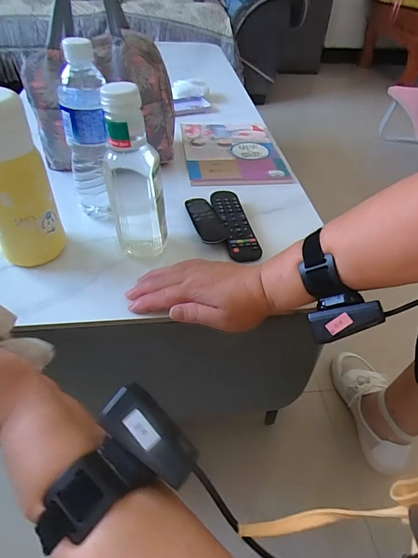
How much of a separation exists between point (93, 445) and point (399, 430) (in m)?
0.576

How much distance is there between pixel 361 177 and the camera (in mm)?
1914

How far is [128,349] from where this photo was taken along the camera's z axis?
24.53 inches

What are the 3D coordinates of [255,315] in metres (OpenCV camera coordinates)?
(0.050, 0.039, 0.400)

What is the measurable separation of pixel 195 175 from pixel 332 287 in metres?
0.385

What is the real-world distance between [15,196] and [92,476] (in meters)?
0.321

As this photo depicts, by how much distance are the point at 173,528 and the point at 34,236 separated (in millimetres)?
364

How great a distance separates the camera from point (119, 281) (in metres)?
0.469

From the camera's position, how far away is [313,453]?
2.384 ft

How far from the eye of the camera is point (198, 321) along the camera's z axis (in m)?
0.406

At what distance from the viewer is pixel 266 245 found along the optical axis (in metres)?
0.522

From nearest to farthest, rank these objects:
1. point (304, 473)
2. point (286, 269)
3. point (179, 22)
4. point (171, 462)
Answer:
1. point (171, 462)
2. point (286, 269)
3. point (304, 473)
4. point (179, 22)

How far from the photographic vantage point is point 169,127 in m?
0.664

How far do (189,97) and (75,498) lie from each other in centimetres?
94.8

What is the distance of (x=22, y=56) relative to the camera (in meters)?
1.935

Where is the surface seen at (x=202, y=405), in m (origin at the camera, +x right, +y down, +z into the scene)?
(-0.011, 0.222, 0.651)

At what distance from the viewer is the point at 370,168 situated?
1.931 m

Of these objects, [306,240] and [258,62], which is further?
[258,62]

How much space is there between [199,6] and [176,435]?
2.212m

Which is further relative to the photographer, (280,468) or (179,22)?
(179,22)

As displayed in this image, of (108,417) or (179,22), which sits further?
(179,22)

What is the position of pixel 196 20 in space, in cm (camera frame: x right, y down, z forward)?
(-6.4, -130.9, 188.4)

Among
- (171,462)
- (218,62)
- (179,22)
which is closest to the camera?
(171,462)
